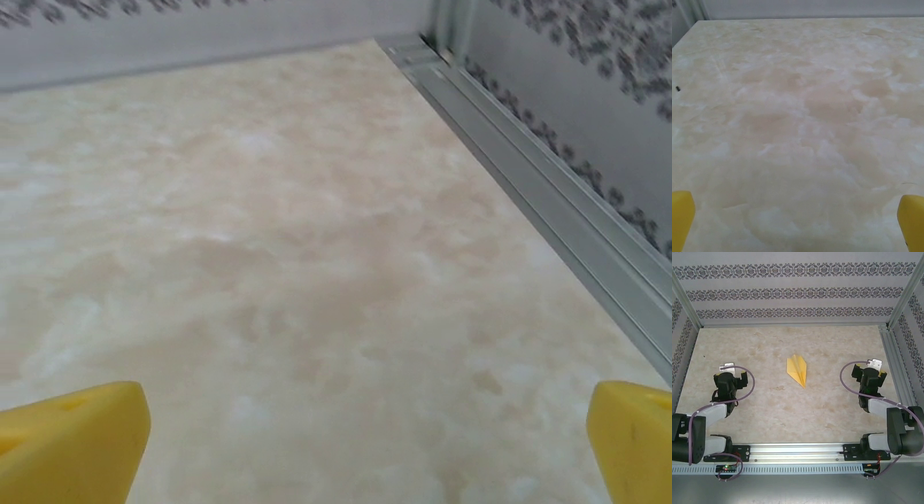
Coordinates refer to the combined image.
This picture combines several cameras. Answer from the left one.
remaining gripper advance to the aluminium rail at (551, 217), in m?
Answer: 0.200 metres
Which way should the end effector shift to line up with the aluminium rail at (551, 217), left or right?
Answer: right
